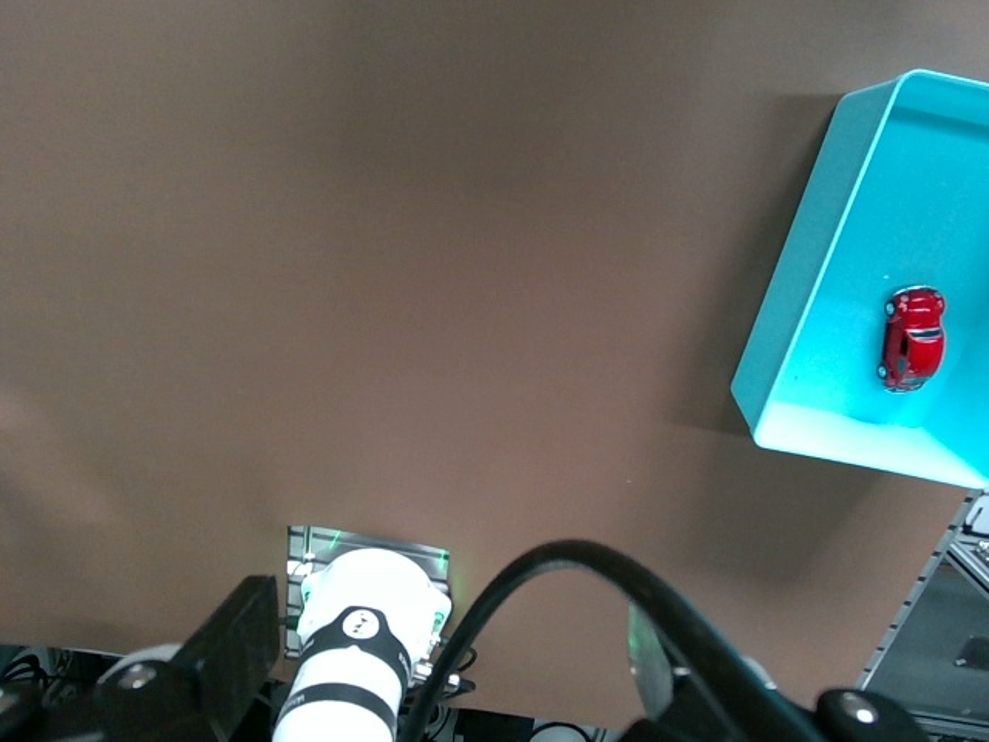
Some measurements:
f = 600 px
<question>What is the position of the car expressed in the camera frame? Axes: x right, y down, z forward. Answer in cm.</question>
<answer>(38.5, -5.9, 54.6)</answer>
